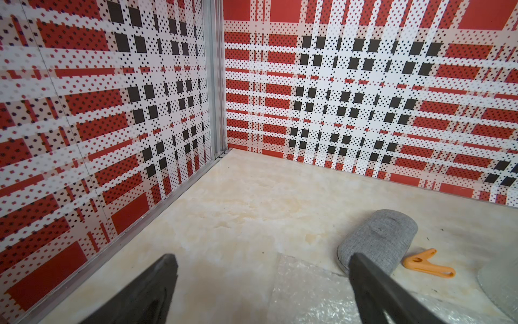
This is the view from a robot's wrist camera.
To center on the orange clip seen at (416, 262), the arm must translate right.
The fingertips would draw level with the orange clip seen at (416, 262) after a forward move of 3.9 inches.
